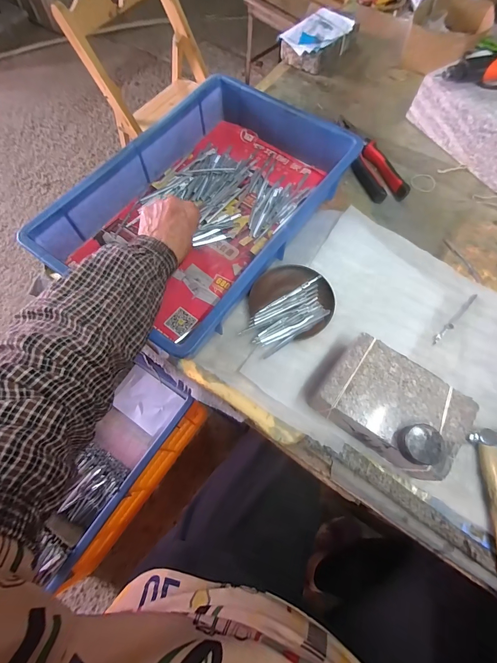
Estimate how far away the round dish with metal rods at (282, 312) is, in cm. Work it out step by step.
Opposite edges: (248, 307), (335, 307)
True span parallel to the image plane ≈ 12.1 cm
Apparent span = 335 - 248 = 87 px
Focal length ≈ 320 px
Depth = focal length * true span / apparent span = 320 * 12.1 / 87 = 44.5 cm
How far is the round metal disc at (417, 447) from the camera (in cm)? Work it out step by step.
Opposite edges: (396, 444), (444, 444)
True span parallel to the image plane ≈ 4.8 cm
Apparent span = 444 - 396 = 48 px
Depth = focal length * true span / apparent span = 320 * 4.8 / 48 = 32.0 cm
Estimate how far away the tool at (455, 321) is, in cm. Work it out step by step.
Opposite edges: (476, 295), (432, 344)
True span parallel to the image plane ≈ 9.3 cm
Apparent span = sqrt((476 - 432)^2 + (344 - 295)^2) = 66 px
Depth = focal length * true span / apparent span = 320 * 9.3 / 66 = 45.1 cm
